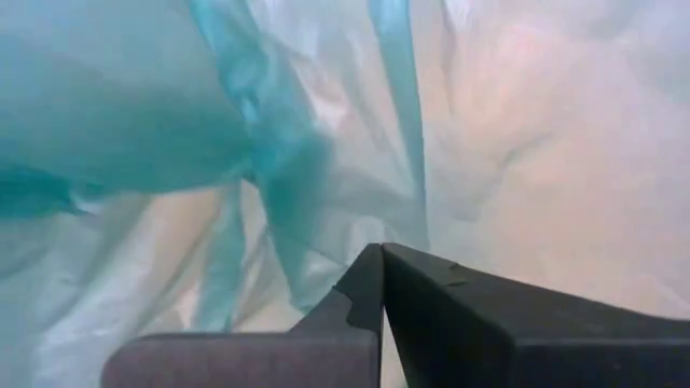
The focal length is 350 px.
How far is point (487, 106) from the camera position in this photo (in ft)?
0.89

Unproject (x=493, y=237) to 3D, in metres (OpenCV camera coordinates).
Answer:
(0.114, 0.032, 0.272)

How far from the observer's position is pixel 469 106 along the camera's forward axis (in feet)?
0.89

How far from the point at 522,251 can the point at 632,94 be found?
15.0 cm

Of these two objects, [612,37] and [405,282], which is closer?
[405,282]

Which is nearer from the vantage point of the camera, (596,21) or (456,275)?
(456,275)

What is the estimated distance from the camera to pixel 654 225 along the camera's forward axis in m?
0.27

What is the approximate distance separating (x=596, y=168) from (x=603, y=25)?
11.2 cm

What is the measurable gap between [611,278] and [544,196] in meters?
0.08

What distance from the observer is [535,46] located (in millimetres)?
269

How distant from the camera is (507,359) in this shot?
34mm

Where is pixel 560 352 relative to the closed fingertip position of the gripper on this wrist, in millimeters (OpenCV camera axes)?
(10, -3, -76)

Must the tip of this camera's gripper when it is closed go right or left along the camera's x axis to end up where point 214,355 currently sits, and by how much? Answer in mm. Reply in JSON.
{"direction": "left", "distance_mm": 24}

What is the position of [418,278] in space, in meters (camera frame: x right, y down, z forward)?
(0.015, 0.018, 0.075)

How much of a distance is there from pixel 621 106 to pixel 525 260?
0.465ft

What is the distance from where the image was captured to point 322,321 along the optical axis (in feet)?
0.20

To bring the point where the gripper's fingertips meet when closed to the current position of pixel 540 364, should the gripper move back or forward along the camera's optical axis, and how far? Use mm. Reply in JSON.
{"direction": "back", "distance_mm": 75}

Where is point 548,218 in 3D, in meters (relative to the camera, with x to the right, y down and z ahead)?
(0.157, 0.017, 0.271)

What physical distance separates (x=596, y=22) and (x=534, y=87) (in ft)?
0.23

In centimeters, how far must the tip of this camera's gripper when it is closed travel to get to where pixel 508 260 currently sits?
20.1

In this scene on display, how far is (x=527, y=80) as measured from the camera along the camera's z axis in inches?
10.61

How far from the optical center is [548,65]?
0.27 metres

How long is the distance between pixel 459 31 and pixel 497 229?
0.16 m

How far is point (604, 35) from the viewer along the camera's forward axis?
26.9cm
